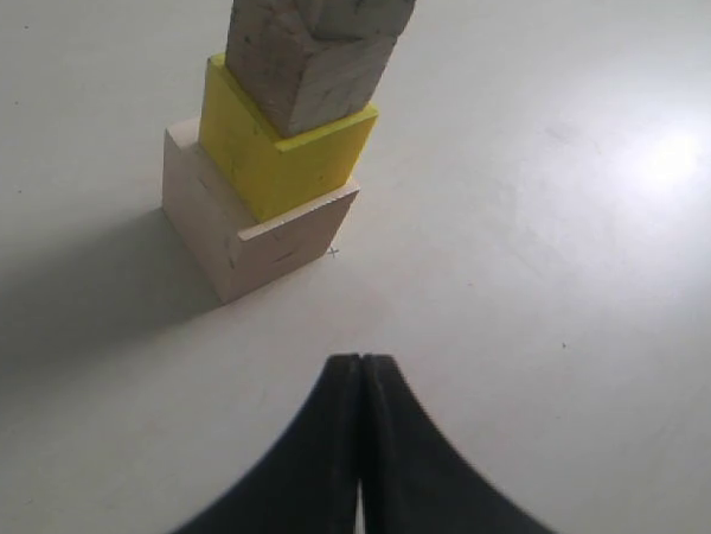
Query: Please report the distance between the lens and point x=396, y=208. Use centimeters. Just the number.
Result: 43.8
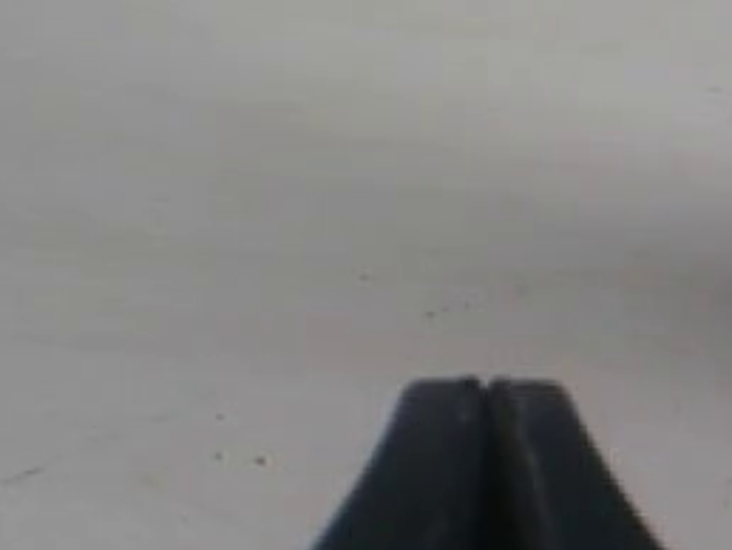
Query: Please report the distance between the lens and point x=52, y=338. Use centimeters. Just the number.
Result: 37.2
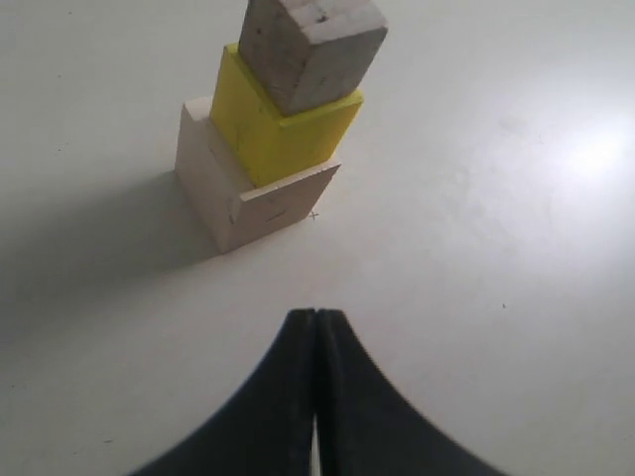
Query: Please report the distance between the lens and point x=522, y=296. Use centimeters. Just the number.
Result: 42.8
